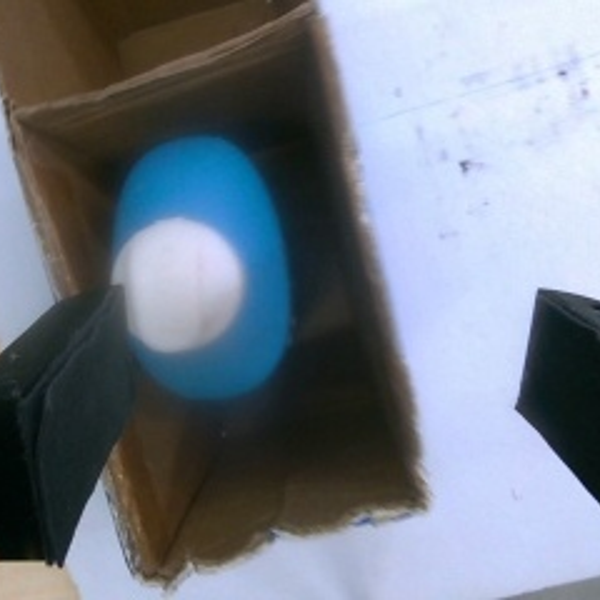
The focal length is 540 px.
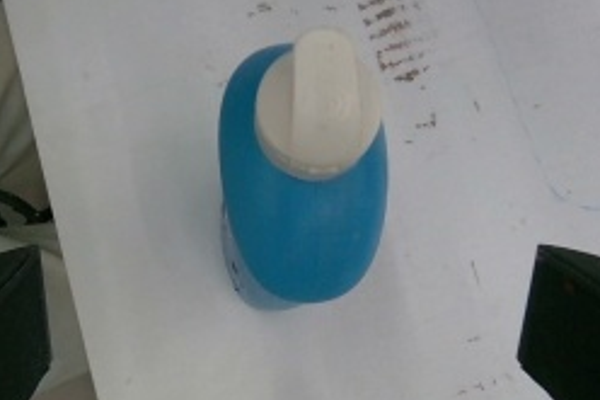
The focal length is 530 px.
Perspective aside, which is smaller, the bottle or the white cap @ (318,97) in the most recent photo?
The white cap
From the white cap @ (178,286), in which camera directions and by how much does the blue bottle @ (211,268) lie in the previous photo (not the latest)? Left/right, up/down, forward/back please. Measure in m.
Right by 0.007 meters, up by 0.004 meters, forward by 0.003 meters
